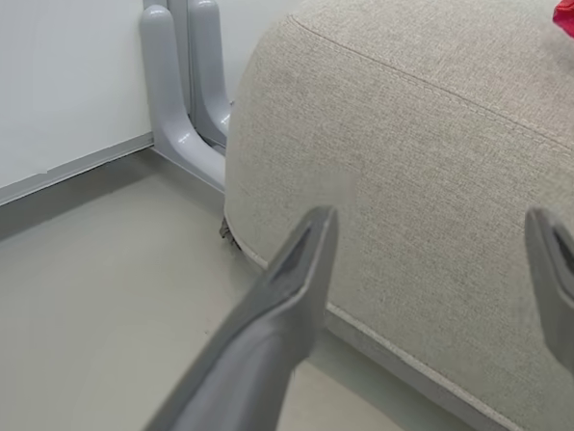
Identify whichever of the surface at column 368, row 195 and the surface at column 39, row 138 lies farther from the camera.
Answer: the surface at column 39, row 138
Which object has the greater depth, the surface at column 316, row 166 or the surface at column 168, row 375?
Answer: the surface at column 168, row 375
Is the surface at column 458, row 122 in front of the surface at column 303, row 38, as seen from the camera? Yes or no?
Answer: yes
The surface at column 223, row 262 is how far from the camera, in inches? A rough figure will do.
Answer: 24 in
